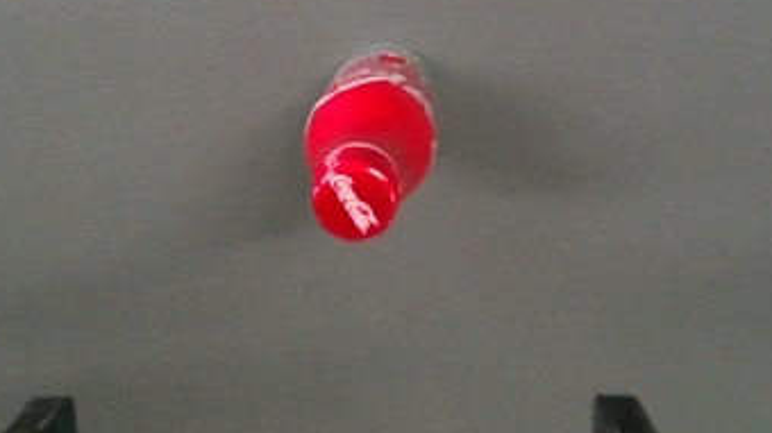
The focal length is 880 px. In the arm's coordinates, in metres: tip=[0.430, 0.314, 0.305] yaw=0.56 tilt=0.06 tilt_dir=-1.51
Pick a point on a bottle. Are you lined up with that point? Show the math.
Bottle: at (373, 123)
Where the gripper would land: (363, 201)
Gap right in the picture ≈ 0.002 m
Gap up in the picture ≈ 0.018 m
Picture right, in the arm's axes = (cos(yaw), sin(yaw)) = (cos(0.56), sin(0.56)) = (0.847, 0.531)
Picture up, in the arm's axes = (-sin(yaw), cos(yaw)) = (-0.531, 0.847)
Move = gap right × picture right + gap up × picture up = 0.002 × (0.847, 0.531) + 0.018 × (-0.531, 0.847) = (-0.008, 0.016) m
Target = tip + move = (0.430, 0.314) + (-0.008, 0.016) = (0.422, 0.330) m
Distance to move = √((-0.008)² + 0.016²) = 0.018 m
Lined up (within 0.02 m)? 0.018 < 0.02, so yes
